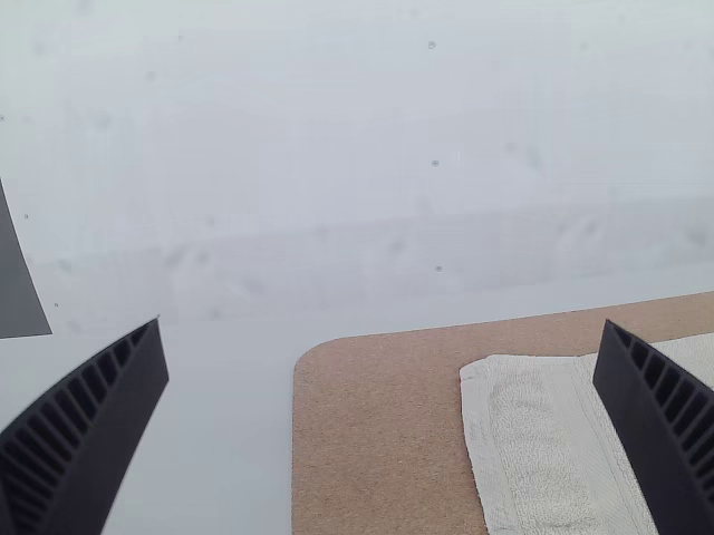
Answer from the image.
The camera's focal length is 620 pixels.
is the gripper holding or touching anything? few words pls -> nothing visible between the fingers
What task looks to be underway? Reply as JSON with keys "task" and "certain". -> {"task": "possibly handling or folding a white cloth", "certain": false}
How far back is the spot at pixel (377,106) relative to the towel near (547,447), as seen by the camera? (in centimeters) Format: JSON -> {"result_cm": 34.9}
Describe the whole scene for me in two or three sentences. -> Two dark ribbed gripper fingers reach in from the lower left and right over a pale surface. A brown, cork-like board with a rounded corner lies toward the lower right, with a white cloth on it. The background is whitish with small dark dots and faint smudges, and there's a grey patch at the left edge.
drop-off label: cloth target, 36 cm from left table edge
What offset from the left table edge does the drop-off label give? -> 36 cm
